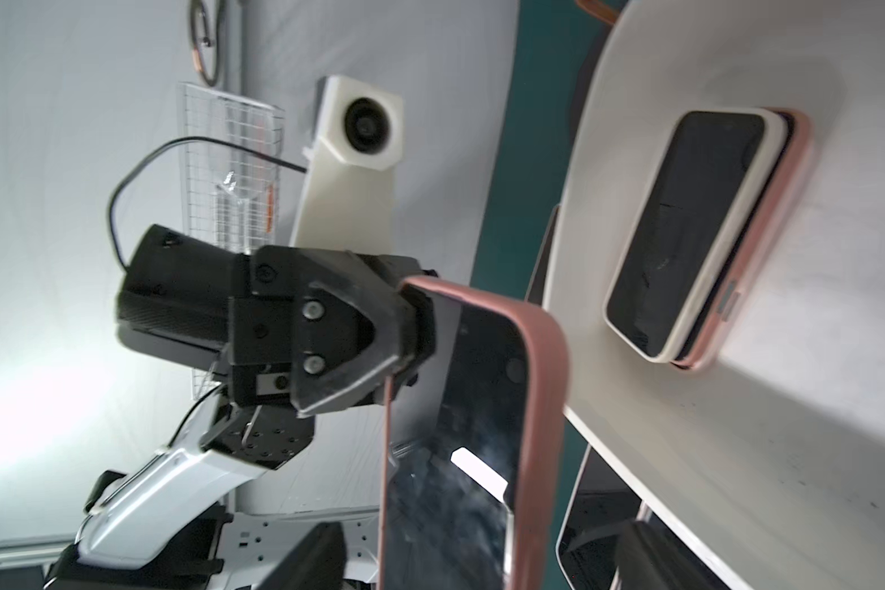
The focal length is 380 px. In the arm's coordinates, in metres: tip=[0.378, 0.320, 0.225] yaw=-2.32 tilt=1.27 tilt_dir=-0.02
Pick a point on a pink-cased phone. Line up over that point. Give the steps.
Pink-cased phone: at (794, 163)
Where the gripper would land: (877, 516)
Gap right in the image ≈ 0.019 m, ignoring height (the point only appears left of the landing spot because of the viewpoint)
Gap up in the image ≈ 0.164 m
Image right, in the arm's axes = (cos(yaw), sin(yaw)) = (cos(-2.32), sin(-2.32)) = (-0.681, -0.732)
Image up, in the arm's axes = (-sin(yaw), cos(yaw)) = (0.732, -0.681)
Move = gap right * image right + gap up * image up = 0.019 * (-0.681, -0.732) + 0.164 * (0.732, -0.681) = (0.107, -0.126) m
Target = tip + move = (0.378, 0.320) + (0.107, -0.126) = (0.485, 0.194) m
Distance to move = sqrt(0.107^2 + (-0.126)^2) = 0.165 m
Lined up already (within 0.02 m)? 0.165 >= 0.02, so no
